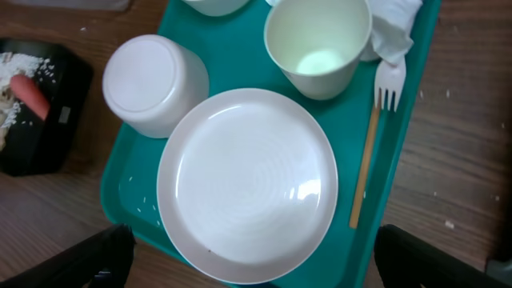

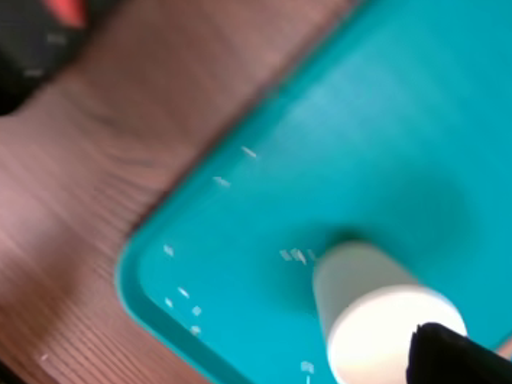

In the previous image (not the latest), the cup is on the left.
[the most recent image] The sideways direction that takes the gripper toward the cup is right.
